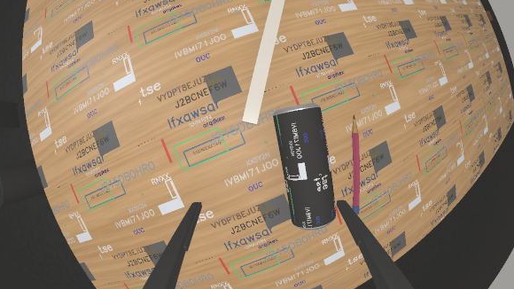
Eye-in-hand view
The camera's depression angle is 83°.
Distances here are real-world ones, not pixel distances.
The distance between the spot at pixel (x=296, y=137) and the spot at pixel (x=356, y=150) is 0.105 m.
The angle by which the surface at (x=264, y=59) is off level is 0°.
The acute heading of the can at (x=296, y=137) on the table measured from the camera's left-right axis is 79°.
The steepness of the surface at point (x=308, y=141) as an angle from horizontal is 4°.
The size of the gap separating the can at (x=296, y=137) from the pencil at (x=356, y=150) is 0.044 m.
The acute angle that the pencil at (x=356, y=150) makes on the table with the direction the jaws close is 86°.
